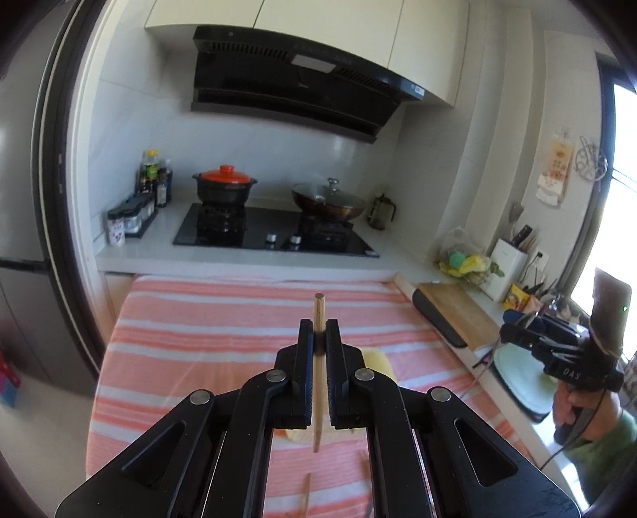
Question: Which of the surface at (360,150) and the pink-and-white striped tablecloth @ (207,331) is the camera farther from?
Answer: surface at (360,150)

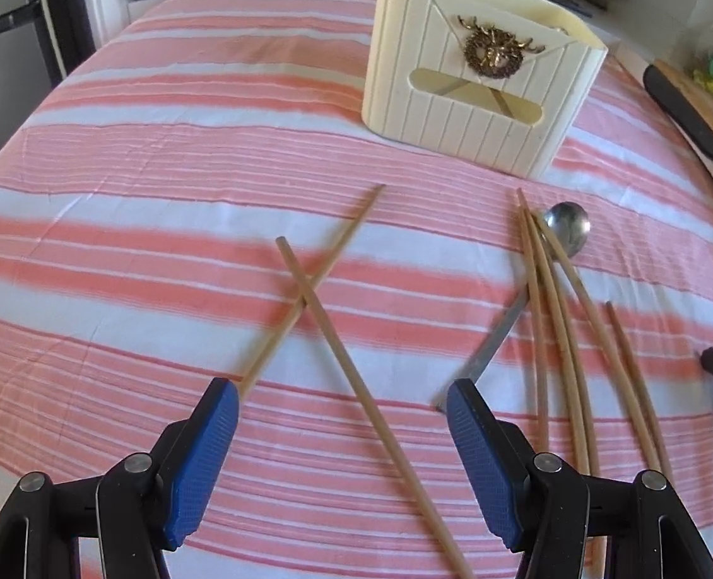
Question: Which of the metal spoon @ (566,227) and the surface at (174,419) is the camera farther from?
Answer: metal spoon @ (566,227)

